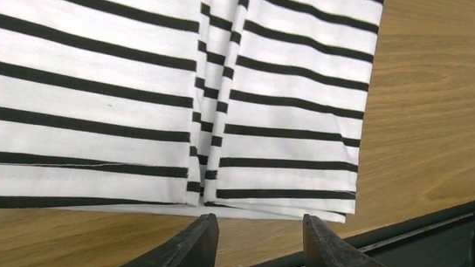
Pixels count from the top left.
To tap the black base rail seen at x=445, y=224 on the edge farthest from the gripper, which edge should the gripper aim for, left or right as seen by the camera?
A: right
B: left
Answer: A
With col = int(2 * x / width), which index would the black base rail seen at x=445, y=224 get, column 1 or column 0?
A: column 1
B: column 0
Answer: A
If a fog effect that thickens with distance were added to this image, which of the hem seen at x=284, y=207 or the black base rail seen at x=445, y=224 would look more washed out?
A: the black base rail
B: the hem
Answer: A
